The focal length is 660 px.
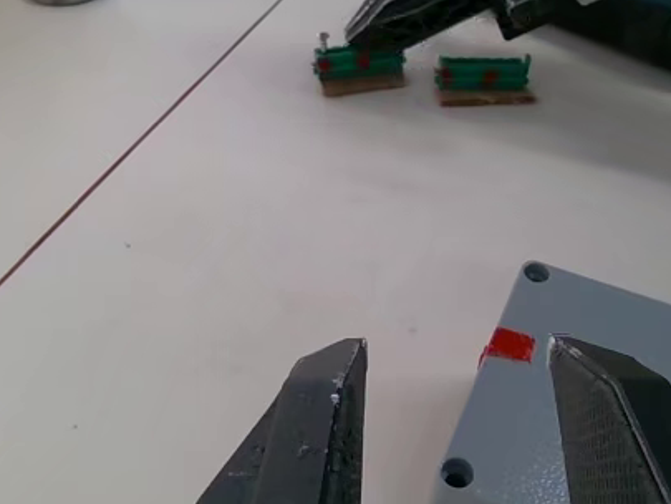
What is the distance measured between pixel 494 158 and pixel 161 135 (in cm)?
15.9

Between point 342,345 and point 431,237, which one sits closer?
point 342,345

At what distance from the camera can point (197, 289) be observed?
25.6 centimetres

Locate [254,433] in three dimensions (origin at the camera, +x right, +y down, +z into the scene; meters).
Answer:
(-0.009, 0.020, 0.072)

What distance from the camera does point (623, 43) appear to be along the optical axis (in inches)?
14.15

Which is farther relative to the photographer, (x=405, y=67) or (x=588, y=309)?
(x=405, y=67)

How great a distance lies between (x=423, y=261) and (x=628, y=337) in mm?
108

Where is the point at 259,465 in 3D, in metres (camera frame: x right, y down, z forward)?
(-0.008, 0.022, 0.067)

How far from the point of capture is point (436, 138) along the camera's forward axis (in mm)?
320

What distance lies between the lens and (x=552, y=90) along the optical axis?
1.136 feet

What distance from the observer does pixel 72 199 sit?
0.295 metres

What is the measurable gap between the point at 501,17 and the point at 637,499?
28.7 centimetres

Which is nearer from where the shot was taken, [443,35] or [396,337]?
[396,337]

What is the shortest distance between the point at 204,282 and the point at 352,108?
12.9 centimetres

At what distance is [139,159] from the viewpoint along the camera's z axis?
0.314 meters

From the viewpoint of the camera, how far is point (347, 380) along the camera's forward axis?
7.8 cm

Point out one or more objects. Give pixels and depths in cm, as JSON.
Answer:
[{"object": "lid", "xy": [612, 332], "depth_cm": 16.6}, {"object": "small green circuit board", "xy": [358, 63], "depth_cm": 33.4}]

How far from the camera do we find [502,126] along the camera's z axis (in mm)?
325
